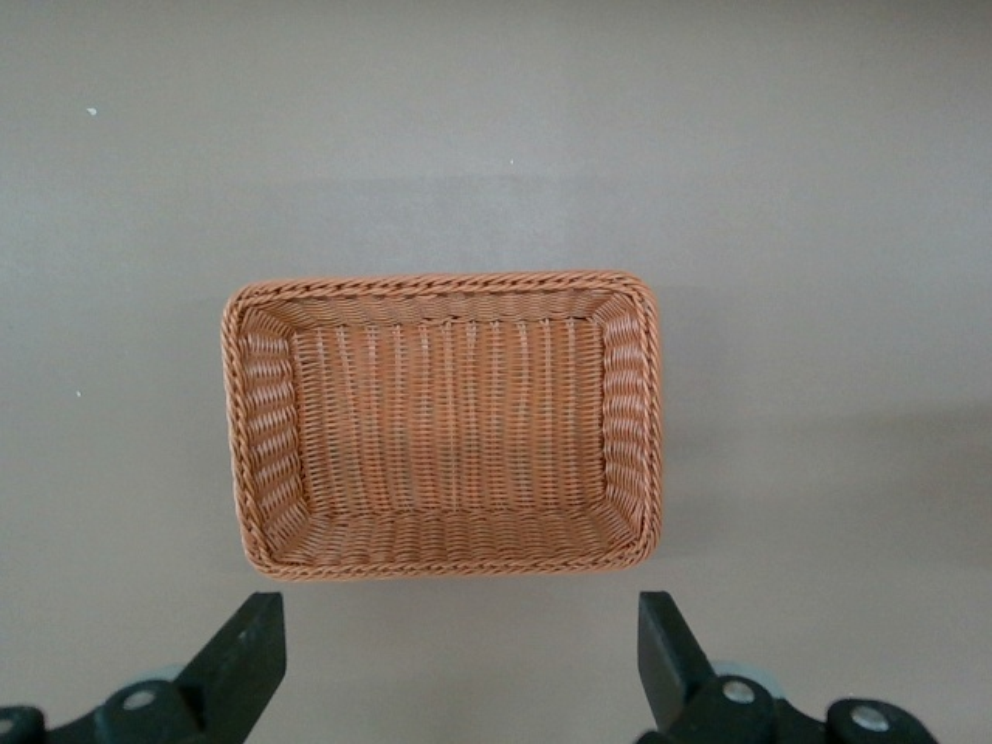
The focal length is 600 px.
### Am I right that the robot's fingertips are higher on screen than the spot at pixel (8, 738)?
yes

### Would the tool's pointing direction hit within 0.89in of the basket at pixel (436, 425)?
no

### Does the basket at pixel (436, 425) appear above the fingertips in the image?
yes

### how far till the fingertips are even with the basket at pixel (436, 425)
37.0cm

